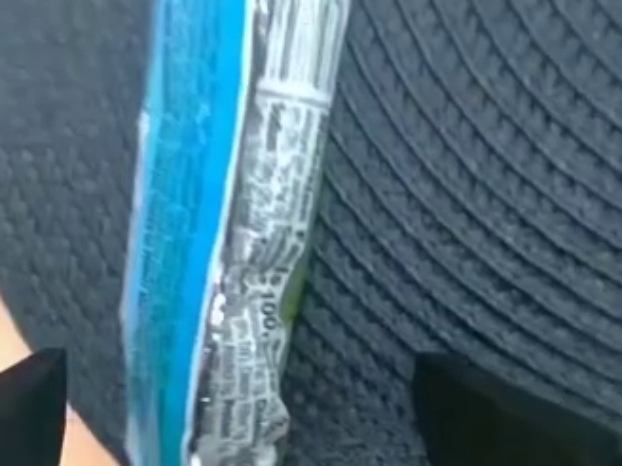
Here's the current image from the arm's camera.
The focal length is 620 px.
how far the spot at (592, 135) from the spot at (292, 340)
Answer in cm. A string stretched from the spot at (592, 135) to the spot at (292, 340) would measure 6.0 centimeters.
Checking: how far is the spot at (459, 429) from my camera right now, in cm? The camera is separated from the spot at (459, 429) by 10.0 centimeters.
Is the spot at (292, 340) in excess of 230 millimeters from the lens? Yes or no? no
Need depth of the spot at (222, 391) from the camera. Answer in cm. The estimated depth of the spot at (222, 391) from the camera is 9.2 centimeters.
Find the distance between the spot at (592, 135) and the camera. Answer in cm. The range from the camera to the spot at (592, 135) is 10.9 centimeters.
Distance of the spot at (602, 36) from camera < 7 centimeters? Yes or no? no
